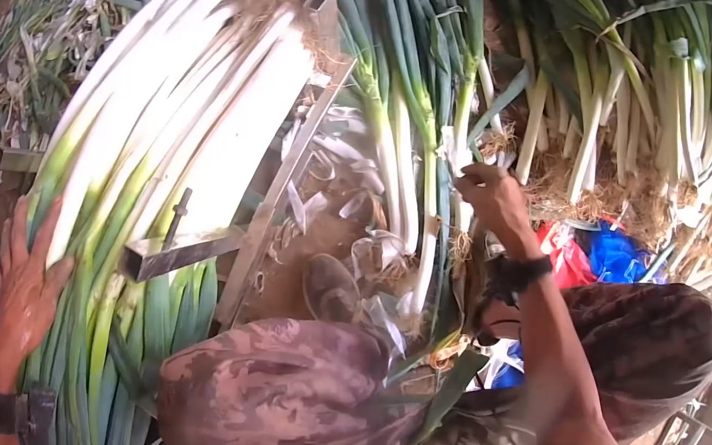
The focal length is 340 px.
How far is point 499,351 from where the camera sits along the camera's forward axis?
0.66 metres

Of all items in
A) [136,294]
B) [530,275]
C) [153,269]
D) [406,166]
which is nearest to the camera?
[153,269]

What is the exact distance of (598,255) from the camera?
631mm

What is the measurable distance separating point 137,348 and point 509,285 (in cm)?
44.4

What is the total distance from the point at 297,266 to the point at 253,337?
38.4cm

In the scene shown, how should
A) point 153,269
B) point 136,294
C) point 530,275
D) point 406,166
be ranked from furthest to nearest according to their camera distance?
point 406,166 > point 530,275 > point 136,294 > point 153,269

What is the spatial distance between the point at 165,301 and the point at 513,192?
41.5 cm

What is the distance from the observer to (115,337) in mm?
271

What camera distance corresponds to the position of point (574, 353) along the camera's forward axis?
284 millimetres

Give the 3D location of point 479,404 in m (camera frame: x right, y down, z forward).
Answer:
(0.162, 0.232, 0.367)

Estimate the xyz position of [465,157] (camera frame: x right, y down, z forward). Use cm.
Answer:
(21.7, -13.5, 64.0)

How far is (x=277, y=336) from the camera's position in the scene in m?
0.33

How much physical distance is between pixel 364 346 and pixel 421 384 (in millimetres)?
317

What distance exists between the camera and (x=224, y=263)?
0.51 m

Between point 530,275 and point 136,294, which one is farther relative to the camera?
point 530,275

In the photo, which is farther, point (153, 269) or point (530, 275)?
point (530, 275)

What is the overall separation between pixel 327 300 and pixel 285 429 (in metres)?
0.38

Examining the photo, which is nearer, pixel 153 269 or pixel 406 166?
pixel 153 269

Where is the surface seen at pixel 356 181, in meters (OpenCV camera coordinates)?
(0.001, -0.082, 0.660)

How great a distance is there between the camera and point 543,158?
25.06 inches

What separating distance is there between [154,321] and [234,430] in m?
0.15

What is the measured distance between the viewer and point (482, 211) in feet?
1.32

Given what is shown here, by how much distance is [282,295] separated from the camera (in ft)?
2.25
